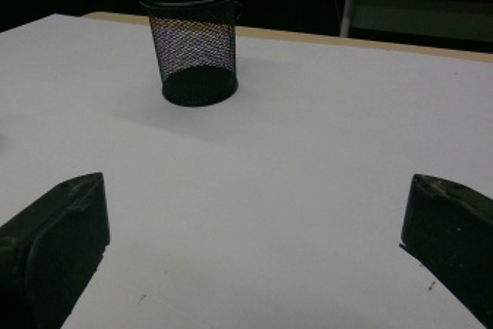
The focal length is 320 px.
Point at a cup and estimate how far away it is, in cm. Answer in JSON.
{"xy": [190, 15], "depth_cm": 26.2}
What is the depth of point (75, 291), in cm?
6.9
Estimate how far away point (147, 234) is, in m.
0.205
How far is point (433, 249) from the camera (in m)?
0.080
